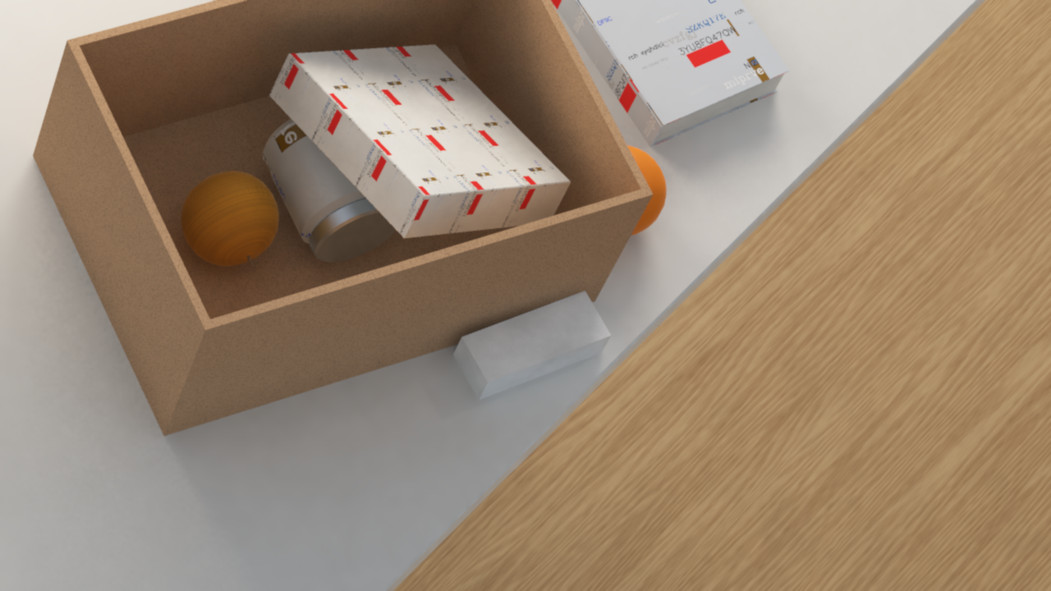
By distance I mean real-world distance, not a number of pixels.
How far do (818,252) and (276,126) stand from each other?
3.454 feet

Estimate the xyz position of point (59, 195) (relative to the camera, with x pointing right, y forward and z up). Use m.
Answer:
(-0.361, 3.337, 0.077)

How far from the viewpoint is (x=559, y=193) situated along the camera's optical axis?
3.338m

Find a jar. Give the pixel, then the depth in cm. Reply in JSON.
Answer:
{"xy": [322, 198], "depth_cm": 332.8}

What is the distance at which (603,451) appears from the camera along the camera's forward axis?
4.181m

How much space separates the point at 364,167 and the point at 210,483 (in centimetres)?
26.7

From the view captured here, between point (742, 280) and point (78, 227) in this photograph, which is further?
point (742, 280)

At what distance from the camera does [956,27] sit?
3681 millimetres

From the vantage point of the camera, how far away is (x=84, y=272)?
131.04 inches

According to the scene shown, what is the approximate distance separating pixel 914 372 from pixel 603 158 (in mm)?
1054

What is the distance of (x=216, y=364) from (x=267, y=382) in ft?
0.271

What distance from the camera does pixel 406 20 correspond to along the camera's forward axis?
11.278 feet

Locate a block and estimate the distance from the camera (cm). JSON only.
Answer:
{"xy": [531, 345], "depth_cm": 336.2}

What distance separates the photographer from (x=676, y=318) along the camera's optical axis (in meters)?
4.277

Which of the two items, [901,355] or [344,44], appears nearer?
[344,44]

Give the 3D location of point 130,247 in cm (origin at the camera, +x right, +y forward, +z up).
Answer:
(-29.7, 322.7, 3.6)

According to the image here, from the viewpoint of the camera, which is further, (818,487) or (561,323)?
(818,487)

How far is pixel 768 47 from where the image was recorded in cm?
355.5

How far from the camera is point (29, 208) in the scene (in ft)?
10.969
